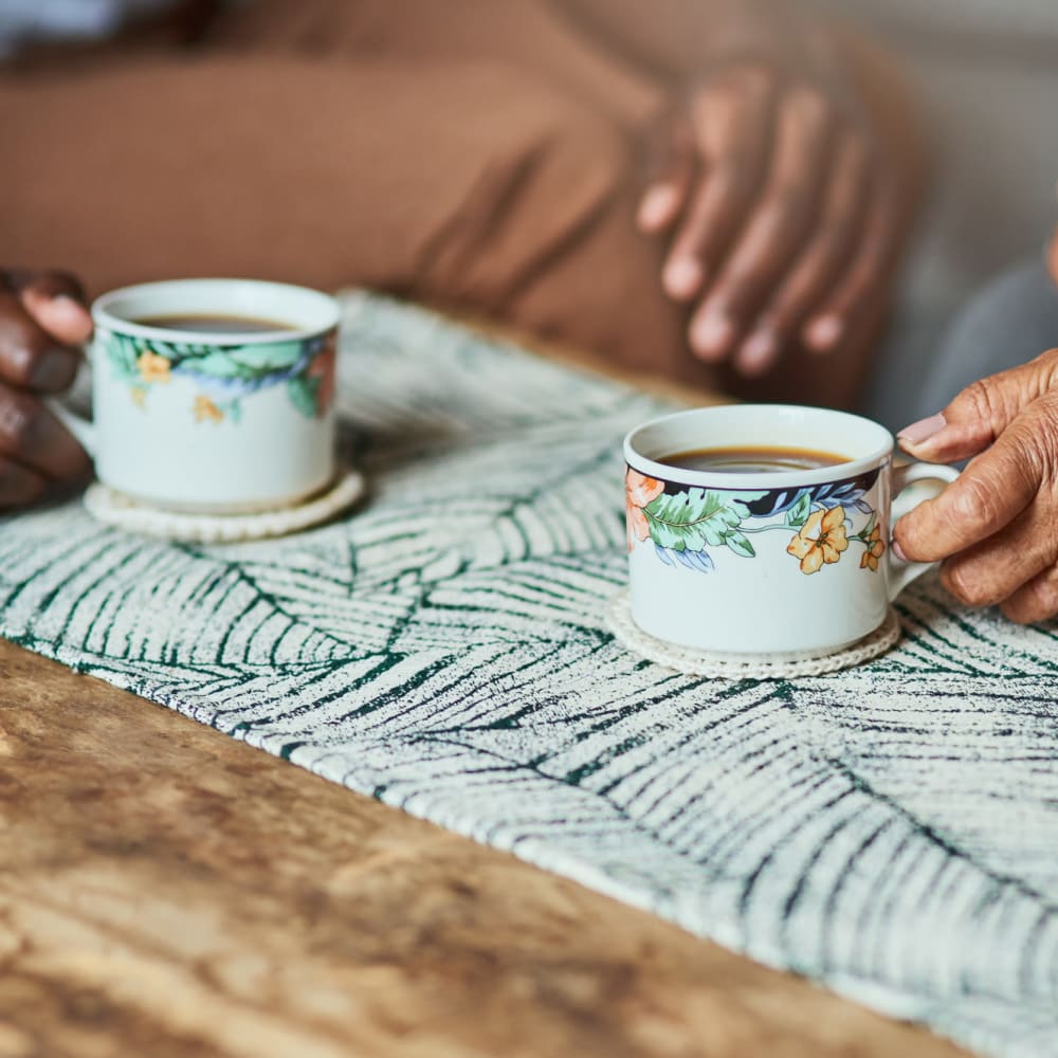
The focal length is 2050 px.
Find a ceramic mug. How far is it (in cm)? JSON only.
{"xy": [767, 531], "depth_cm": 62.3}
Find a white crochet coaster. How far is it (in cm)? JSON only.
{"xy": [748, 660], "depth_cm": 64.3}
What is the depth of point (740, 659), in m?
0.644
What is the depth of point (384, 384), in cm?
95.2
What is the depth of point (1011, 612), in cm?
67.7
